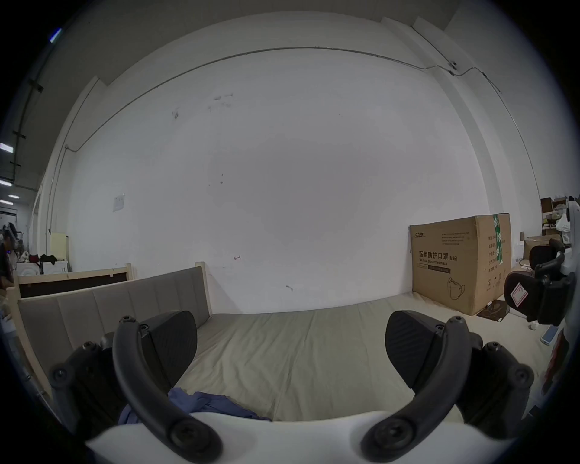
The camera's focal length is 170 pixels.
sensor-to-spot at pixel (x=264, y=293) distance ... 1.104 m
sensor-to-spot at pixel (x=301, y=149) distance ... 1.151 m
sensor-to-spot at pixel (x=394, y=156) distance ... 1.125 m
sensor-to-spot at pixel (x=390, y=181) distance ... 1.119 m
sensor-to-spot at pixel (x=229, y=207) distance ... 1.145 m
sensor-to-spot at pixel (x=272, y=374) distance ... 0.468 m
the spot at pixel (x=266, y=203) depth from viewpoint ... 1.137 m
